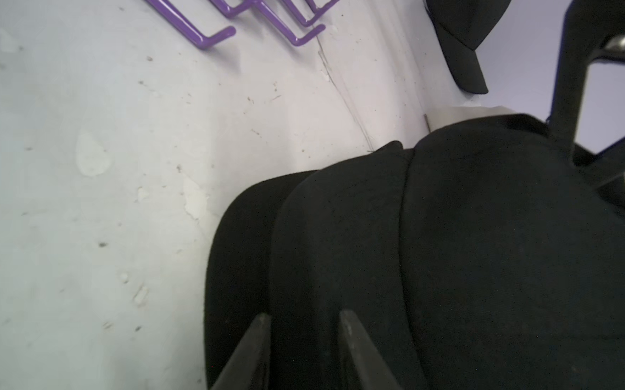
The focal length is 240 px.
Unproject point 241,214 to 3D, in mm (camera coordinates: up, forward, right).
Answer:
(-9, 126, -38)

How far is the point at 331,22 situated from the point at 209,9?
0.393ft

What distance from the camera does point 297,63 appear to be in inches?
7.06

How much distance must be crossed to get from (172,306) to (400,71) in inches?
12.19

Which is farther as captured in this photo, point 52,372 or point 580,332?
point 580,332

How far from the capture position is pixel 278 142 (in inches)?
6.16

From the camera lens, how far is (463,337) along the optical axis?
114 mm

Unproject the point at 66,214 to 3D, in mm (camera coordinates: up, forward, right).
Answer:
(-7, 87, -94)

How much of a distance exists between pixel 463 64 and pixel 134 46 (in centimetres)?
48.8

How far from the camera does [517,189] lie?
125 millimetres

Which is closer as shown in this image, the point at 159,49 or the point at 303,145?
the point at 159,49

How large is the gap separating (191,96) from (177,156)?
3.3cm

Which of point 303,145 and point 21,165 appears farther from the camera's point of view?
point 303,145

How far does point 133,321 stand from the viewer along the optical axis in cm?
9.5

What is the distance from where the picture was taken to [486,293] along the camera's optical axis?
0.12 m

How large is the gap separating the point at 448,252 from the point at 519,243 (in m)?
0.03

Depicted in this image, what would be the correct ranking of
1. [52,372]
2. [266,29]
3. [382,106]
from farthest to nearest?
[382,106] > [266,29] > [52,372]

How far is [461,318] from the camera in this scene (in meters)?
0.12

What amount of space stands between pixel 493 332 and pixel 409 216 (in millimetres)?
60

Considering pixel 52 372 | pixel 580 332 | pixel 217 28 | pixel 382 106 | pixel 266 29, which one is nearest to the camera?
pixel 52 372

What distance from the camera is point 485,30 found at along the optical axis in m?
0.42

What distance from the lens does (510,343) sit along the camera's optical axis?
4.35 inches

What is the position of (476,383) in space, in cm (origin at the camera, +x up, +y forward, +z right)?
(-7.8, 11.1, 7.3)
